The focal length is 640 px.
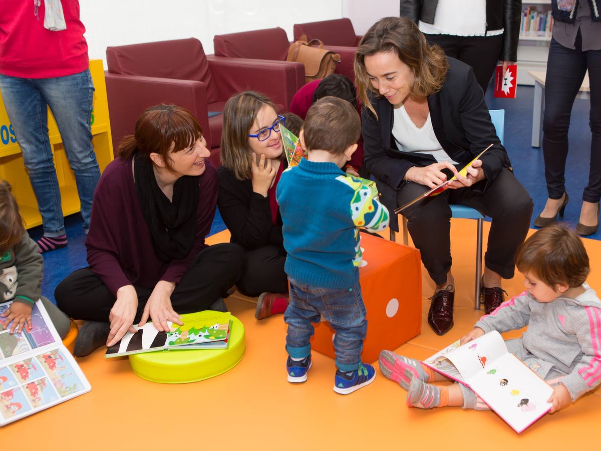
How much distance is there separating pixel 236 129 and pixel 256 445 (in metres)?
1.08

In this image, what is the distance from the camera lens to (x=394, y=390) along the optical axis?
191cm

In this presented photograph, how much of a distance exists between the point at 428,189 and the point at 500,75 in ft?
4.05

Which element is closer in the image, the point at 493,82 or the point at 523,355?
the point at 523,355

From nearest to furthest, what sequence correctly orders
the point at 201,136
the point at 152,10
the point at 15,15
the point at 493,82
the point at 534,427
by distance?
the point at 534,427 < the point at 201,136 < the point at 15,15 < the point at 152,10 < the point at 493,82

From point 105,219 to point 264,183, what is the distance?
1.84ft

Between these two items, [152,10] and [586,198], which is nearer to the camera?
[586,198]

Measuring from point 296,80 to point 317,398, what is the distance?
2.79m

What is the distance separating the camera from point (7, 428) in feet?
6.02

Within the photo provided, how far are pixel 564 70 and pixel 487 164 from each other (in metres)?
1.05

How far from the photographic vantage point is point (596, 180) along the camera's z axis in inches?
120

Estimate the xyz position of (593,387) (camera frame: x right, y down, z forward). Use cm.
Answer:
(79, 43, 170)

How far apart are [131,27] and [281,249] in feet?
8.67

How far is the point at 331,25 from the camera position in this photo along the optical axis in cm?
582

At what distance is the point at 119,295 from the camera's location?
2.14 meters

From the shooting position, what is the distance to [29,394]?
1918mm

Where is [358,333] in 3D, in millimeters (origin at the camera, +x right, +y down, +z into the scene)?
(168, 315, 1861)

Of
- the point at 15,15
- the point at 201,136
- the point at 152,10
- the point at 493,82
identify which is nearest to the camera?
the point at 201,136

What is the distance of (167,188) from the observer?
7.52 ft

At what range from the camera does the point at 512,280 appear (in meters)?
2.55

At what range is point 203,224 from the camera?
2.37 m

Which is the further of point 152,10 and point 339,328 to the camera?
point 152,10

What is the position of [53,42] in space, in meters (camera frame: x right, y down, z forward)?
(-1.10, -0.82, 2.90)
